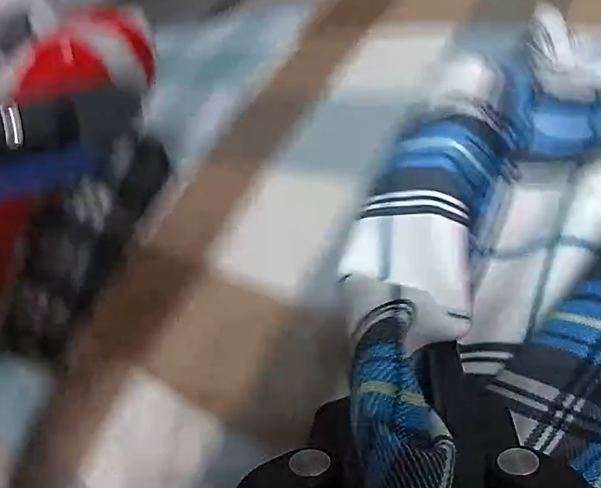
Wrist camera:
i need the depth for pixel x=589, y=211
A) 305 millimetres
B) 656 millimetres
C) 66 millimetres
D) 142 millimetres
D)

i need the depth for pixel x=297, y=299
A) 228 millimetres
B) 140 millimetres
A)

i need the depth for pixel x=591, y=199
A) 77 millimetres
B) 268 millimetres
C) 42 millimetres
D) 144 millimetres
D)

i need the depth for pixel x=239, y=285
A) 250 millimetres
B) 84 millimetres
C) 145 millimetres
A)

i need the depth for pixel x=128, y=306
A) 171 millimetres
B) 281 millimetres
B)

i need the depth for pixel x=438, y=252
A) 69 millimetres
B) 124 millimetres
B)

